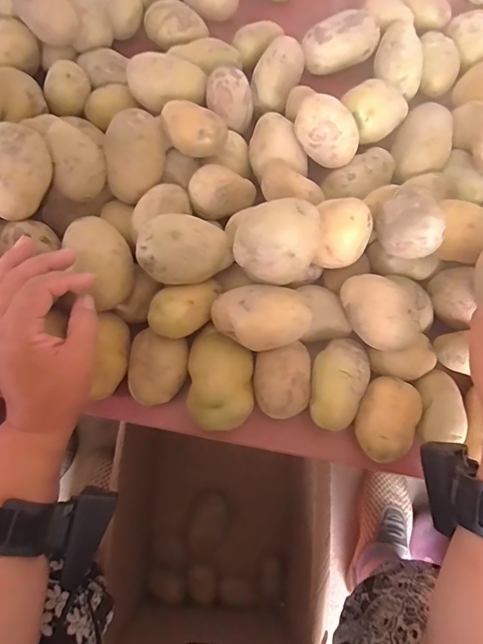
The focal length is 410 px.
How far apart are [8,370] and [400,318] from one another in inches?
12.23

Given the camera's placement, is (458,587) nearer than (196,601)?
Yes

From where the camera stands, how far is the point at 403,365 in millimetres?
385

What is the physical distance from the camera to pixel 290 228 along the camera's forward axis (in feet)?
1.114

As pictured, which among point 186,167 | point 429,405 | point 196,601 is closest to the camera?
point 429,405

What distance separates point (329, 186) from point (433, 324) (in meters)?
0.180

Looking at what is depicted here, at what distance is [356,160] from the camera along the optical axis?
0.446 meters

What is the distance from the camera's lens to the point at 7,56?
0.461m

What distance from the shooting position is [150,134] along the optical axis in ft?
1.339

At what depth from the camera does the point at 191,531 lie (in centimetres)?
71.2

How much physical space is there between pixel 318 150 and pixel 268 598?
68.2 centimetres

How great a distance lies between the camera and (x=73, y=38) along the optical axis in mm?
466

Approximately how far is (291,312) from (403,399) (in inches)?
5.00

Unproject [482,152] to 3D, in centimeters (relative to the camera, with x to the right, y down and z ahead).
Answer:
(24.0, -16.8, 42.4)

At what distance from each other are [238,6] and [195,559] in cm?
83.6

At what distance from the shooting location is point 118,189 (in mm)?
403

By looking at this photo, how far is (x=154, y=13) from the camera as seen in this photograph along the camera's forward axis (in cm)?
49.9

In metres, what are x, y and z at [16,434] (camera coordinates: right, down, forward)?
(-0.164, 0.083, 0.291)

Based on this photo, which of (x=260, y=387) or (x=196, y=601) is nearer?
(x=260, y=387)

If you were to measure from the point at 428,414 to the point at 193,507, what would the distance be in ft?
1.660

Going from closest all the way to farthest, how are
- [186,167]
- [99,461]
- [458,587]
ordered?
[458,587] → [186,167] → [99,461]

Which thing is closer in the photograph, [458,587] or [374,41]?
[458,587]

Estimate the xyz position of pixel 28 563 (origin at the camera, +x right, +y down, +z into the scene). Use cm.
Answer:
(-15.4, 17.5, 28.3)
